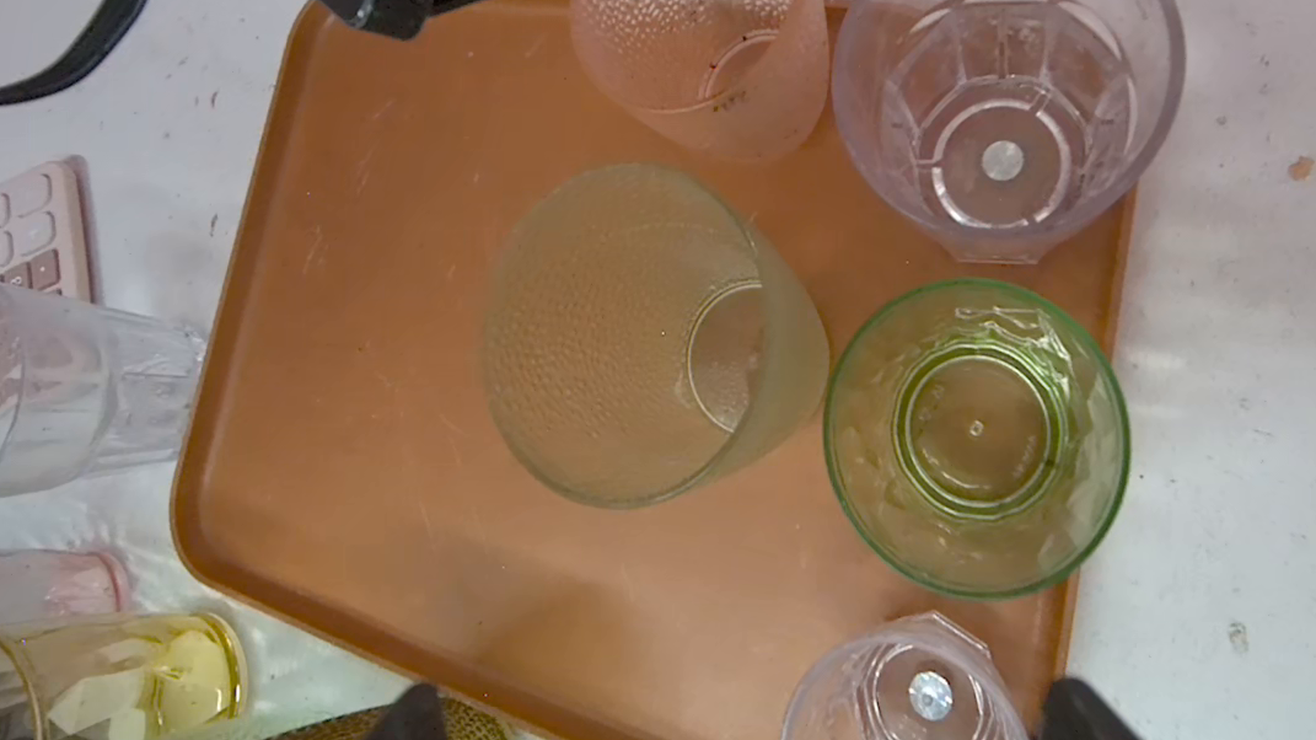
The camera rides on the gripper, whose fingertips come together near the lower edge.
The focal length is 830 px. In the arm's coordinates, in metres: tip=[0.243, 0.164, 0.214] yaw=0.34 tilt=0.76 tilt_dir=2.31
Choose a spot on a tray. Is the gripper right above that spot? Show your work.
Tray: pixel (634, 631)
Where the gripper would land: (883, 578)
Offset right in the image ≈ -0.106 m
Offset up in the image ≈ -0.032 m
Image right, in the arm's axes = (cos(yaw), sin(yaw)) = (cos(0.34), sin(0.34)) = (0.943, 0.333)
Image up, in the arm's axes = (-sin(yaw), cos(yaw)) = (-0.333, 0.943)
Move = offset right * image right + offset up * image up = -0.106 * (0.943, 0.333) + (-0.032) * (-0.333, 0.943) = (-0.089, -0.065) m
Target = tip + move = (0.243, 0.164) + (-0.089, -0.065) = (0.154, 0.099) m
Distance to move = sqrt((-0.089)^2 + (-0.065)^2) = 0.110 m
Lined up (within 0.02 m)? 0.110 >= 0.02, so no
